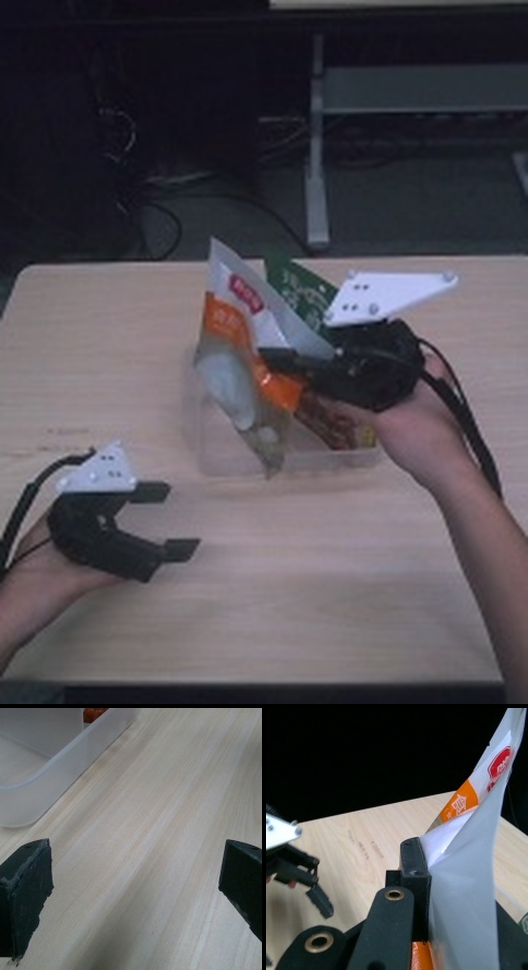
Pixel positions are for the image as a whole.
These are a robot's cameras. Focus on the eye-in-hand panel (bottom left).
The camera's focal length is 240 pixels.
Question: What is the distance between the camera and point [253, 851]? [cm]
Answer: The camera is 8.9 cm from point [253, 851].

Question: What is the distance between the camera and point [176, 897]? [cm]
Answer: The camera is 16.6 cm from point [176, 897].

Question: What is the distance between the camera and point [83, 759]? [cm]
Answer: The camera is 19.3 cm from point [83, 759].

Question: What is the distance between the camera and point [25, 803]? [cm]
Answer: The camera is 14.4 cm from point [25, 803].

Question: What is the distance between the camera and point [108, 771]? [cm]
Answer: The camera is 22.1 cm from point [108, 771].

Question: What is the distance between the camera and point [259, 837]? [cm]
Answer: The camera is 21.1 cm from point [259, 837].

